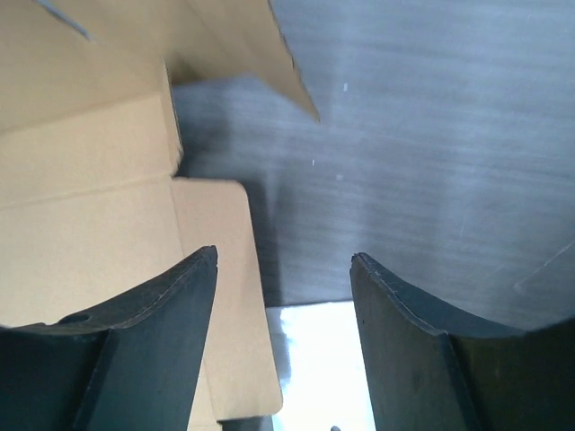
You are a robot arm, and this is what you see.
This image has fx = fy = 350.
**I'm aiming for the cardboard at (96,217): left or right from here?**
left

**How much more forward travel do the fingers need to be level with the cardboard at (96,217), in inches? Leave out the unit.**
3.7

